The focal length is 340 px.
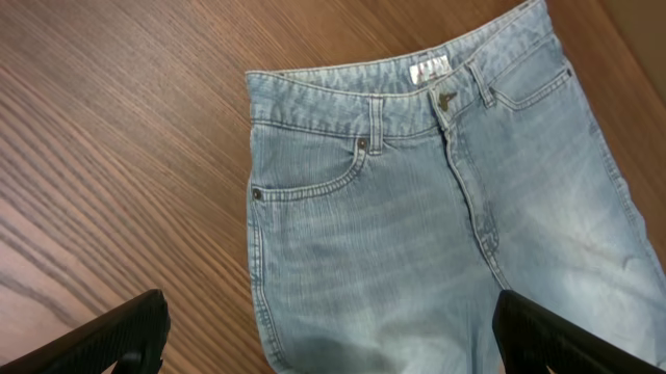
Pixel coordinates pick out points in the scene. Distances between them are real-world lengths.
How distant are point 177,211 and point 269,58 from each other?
14.7 centimetres

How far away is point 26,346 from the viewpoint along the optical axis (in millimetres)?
236

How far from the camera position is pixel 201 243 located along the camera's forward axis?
0.270 meters

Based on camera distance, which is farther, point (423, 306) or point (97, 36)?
point (423, 306)

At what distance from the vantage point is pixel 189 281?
26.8 cm

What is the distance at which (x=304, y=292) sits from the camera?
0.296 meters

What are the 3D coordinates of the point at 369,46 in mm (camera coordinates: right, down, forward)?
(34, -132, 314)

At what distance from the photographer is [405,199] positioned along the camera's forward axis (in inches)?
12.84

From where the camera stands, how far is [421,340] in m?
0.333

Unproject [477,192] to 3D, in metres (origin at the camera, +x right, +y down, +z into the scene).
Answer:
(0.150, 0.005, 0.352)

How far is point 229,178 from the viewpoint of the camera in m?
0.276

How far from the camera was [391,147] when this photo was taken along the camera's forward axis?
32.1 centimetres

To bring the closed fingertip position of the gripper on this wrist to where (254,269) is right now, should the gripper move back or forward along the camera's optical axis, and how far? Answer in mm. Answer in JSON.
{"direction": "forward", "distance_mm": 188}

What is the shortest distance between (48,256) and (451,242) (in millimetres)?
340

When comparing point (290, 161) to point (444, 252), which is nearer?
point (290, 161)

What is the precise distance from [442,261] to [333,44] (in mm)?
235

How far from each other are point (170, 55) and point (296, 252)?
18.9 cm

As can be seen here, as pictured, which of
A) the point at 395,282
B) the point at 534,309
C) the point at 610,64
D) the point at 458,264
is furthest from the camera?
the point at 610,64

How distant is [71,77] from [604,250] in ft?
1.878

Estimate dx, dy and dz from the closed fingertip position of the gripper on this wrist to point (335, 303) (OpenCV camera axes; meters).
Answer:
(0.003, 0.071, 0.210)

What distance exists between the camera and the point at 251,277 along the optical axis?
11.13 inches

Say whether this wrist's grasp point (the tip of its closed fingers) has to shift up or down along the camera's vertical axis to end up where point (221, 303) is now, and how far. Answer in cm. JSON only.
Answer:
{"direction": "down", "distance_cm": 6.1}

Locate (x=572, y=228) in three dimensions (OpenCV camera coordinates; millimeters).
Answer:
(283, 47, 395)

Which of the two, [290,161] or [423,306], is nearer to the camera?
[290,161]

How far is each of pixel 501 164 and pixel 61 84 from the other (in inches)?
15.65

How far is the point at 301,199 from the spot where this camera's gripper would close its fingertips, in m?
0.203

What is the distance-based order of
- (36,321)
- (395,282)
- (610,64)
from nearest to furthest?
(36,321), (395,282), (610,64)
